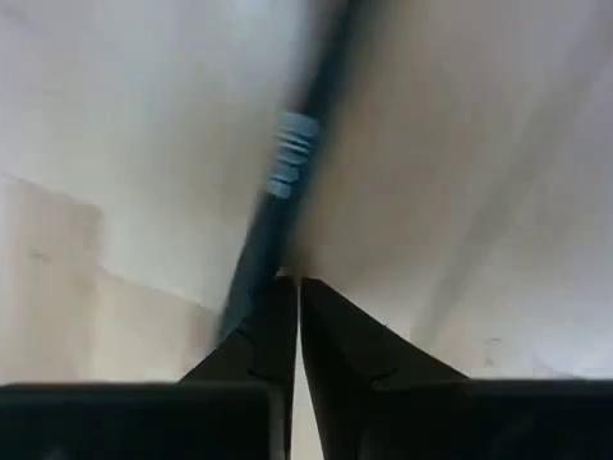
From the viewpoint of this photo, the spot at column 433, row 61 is 0.082 meters away.
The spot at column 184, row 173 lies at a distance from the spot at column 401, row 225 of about 0.052 meters.
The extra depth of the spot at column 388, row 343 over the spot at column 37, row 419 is 0.038 meters.
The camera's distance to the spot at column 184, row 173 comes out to 0.097 meters.
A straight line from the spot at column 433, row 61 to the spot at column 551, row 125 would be 0.026 meters long.
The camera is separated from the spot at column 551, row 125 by 0.086 meters.
